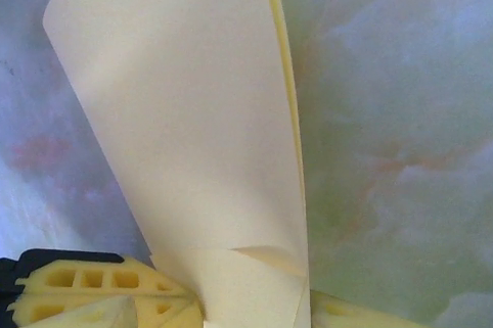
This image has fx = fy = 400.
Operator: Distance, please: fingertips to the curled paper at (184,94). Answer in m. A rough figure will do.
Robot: 0.06 m in a straight line.
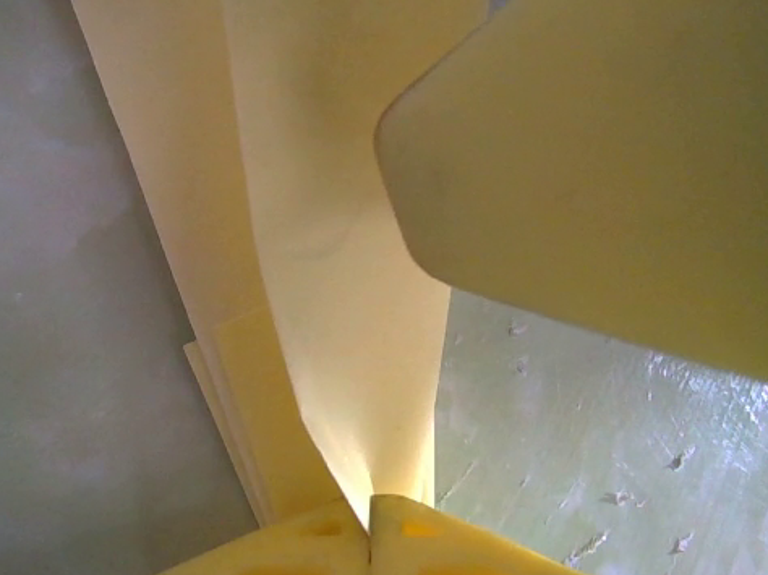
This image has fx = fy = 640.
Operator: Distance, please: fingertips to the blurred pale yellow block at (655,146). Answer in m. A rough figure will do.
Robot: 0.07 m in a straight line.
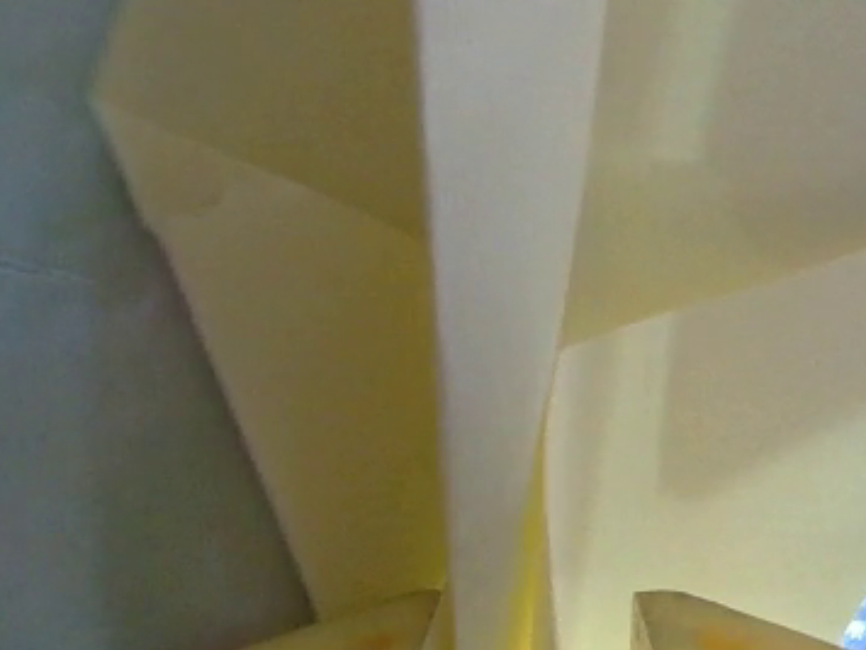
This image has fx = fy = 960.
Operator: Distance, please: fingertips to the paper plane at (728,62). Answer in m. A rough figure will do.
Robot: 0.05 m in a straight line.
